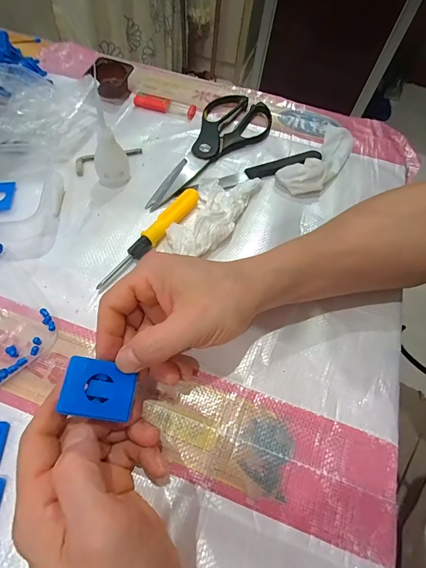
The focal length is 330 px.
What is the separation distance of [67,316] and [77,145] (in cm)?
22.6

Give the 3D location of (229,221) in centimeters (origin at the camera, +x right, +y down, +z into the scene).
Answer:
(1.5, -6.3, 32.1)

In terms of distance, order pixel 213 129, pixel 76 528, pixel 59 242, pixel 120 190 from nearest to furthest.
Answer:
pixel 76 528 → pixel 59 242 → pixel 120 190 → pixel 213 129

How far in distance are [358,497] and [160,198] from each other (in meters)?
0.305

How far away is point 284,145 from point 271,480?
1.193 ft

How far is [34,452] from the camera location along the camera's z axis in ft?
0.586

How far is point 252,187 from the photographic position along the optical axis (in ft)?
1.138

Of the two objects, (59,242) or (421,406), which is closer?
(59,242)

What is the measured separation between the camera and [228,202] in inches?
12.86

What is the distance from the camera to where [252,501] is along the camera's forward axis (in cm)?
23.1

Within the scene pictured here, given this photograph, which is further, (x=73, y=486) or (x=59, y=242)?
(x=59, y=242)

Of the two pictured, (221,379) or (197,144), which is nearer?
(221,379)

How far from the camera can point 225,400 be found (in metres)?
0.258

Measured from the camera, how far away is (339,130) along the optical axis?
410 millimetres

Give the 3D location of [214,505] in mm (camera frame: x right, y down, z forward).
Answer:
(0, 149, 229)

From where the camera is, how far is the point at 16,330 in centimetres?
26.6

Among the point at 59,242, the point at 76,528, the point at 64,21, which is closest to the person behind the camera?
the point at 76,528

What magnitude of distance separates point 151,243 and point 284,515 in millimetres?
236

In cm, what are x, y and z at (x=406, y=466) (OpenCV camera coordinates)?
(24.1, 22.7, 43.5)

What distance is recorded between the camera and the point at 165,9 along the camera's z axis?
1.193 metres

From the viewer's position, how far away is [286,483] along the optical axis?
23.6 centimetres

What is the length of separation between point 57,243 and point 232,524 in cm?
27.5

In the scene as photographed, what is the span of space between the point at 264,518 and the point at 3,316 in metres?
0.254
